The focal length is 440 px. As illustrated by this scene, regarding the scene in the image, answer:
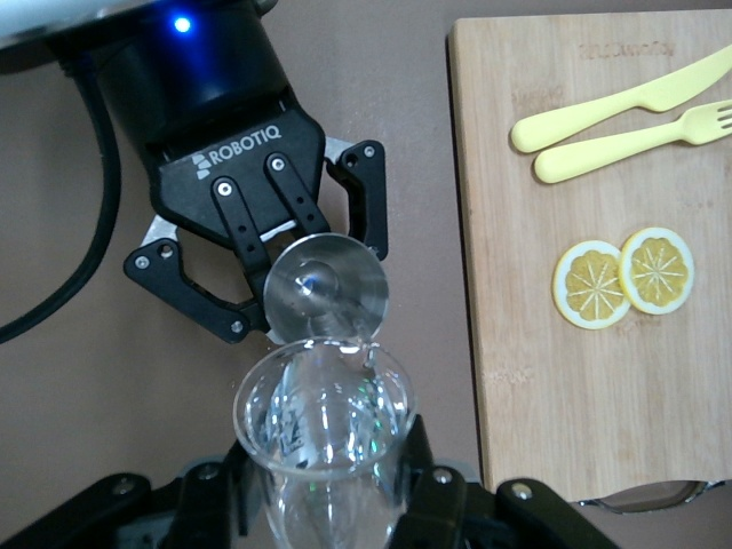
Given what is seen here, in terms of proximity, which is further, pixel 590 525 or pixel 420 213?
pixel 420 213

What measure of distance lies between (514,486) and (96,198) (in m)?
0.289

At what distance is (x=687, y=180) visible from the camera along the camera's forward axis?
299 millimetres

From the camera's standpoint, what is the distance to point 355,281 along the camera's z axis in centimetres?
17.6

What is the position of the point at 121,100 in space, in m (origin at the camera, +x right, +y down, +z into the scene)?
(-0.085, -0.061, 0.150)

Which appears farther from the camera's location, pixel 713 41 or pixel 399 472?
pixel 713 41

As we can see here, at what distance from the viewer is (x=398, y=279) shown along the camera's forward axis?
29.9cm

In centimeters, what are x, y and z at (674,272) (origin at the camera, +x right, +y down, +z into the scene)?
(20.5, -0.2, 29.5)

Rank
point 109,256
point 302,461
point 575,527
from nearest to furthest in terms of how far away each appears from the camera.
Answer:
point 575,527
point 302,461
point 109,256

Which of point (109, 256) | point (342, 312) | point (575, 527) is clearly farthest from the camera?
point (109, 256)

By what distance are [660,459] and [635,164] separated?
20.3cm

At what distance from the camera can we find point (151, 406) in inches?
11.24

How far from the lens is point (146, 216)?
0.930 ft

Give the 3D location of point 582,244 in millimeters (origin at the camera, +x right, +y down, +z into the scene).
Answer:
(140, -21, 289)

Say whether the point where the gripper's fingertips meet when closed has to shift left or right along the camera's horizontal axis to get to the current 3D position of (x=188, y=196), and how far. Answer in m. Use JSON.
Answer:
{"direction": "left", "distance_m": 0.056}

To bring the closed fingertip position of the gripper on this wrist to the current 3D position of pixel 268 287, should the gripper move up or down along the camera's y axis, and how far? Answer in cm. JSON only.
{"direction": "up", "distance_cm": 5.6}

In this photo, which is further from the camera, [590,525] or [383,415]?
[383,415]

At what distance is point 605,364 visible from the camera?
0.297 m

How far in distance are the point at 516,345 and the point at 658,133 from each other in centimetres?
16.7

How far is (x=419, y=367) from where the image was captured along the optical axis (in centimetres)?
30.2

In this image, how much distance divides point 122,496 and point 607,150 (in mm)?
310

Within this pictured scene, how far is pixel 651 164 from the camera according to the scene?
29.6 cm

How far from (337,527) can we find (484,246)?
20.2 centimetres

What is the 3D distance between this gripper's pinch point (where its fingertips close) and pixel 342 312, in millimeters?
47

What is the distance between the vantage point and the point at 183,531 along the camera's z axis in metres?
0.088

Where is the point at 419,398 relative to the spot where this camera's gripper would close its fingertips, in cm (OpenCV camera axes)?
(4.5, 2.4, 13.8)

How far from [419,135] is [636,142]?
14.1 cm
